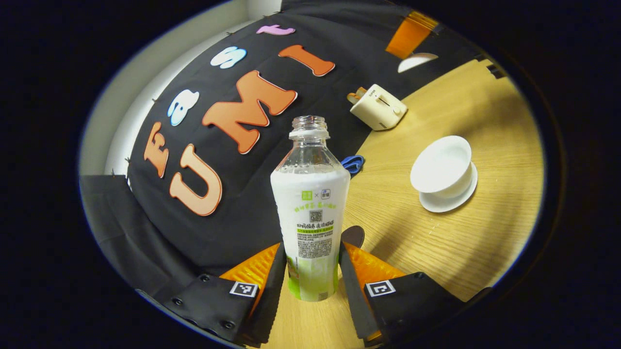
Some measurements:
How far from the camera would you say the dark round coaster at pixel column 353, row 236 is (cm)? 25
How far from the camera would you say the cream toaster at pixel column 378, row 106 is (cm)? 44
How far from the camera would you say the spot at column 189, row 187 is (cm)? 57
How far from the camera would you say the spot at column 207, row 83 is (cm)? 53
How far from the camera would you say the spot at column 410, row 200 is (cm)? 19
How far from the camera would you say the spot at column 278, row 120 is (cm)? 59
